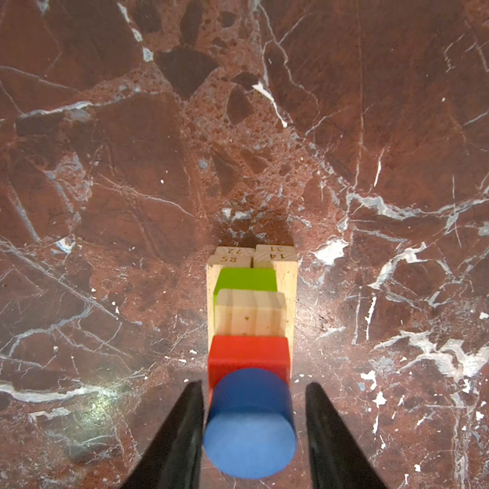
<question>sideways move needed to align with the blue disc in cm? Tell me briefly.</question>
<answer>Estimate: 0.2 cm left.</answer>
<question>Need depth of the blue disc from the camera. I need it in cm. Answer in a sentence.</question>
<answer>I'd estimate 8.7 cm.</answer>
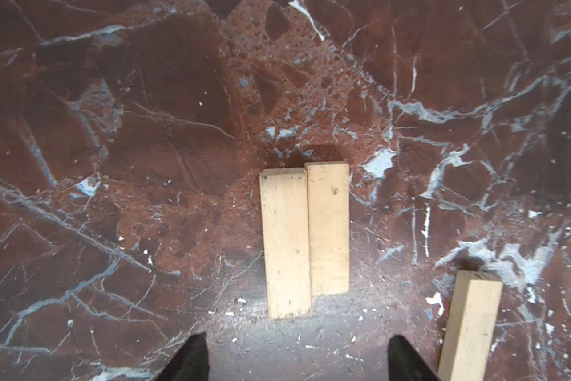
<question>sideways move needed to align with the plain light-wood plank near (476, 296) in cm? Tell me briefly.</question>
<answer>Estimate: 11.8 cm right.</answer>
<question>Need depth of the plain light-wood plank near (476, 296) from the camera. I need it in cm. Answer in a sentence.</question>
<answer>I'd estimate 19.9 cm.</answer>
